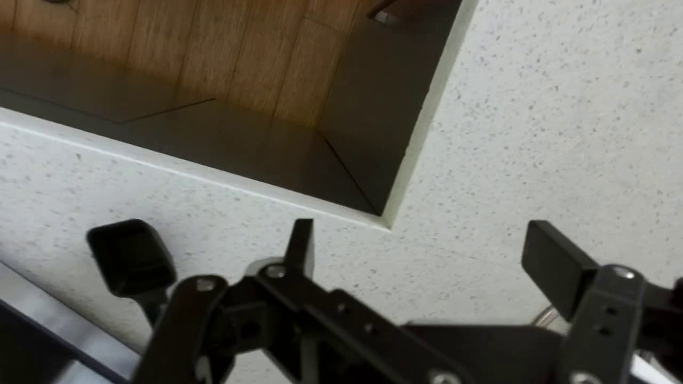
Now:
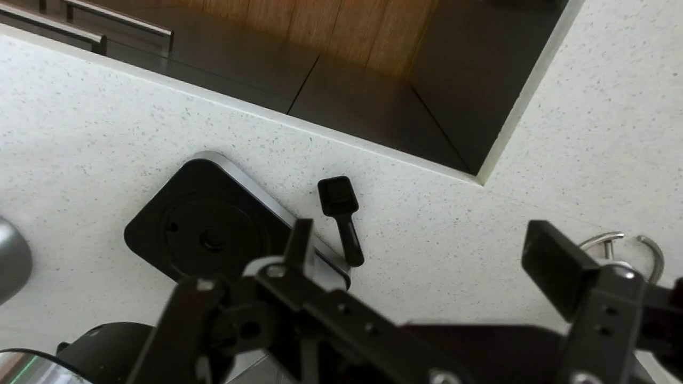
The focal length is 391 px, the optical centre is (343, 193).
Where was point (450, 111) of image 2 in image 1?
[355, 146]
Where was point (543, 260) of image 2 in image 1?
on the gripper
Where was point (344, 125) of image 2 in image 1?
[190, 153]
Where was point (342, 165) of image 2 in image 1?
[145, 202]
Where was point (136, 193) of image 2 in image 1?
out of view
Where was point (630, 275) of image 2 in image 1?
on the gripper
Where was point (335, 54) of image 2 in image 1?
[237, 103]
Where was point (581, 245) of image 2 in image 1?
[543, 314]
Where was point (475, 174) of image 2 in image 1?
[379, 213]
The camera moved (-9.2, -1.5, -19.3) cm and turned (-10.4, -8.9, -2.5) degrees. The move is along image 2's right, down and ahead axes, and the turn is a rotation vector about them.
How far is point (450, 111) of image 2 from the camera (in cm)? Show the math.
In image 1: (355, 146)
Lens distortion: small
With the camera's turn undone = (355, 146) rotated by (10.4, 8.9, 2.5) degrees = (422, 72)
Parallax in y = 72 − 111 = -39 px
Pixels from centre = 72 − 193 = -121 px
Depth = (focal length × move down − pixels from centre × move ahead) ÷ parallax = (391 × (-1.5) − (-121) × (-19.3)) ÷ (-39) = (-586.5 − 2335.3) ÷ (-39) = -2921.8 ÷ (-39) = 74.9 cm
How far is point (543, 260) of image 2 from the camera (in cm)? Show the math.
In image 1: it moves with the camera, so can't triangulate
Depth by eye ≈ 14.6 cm
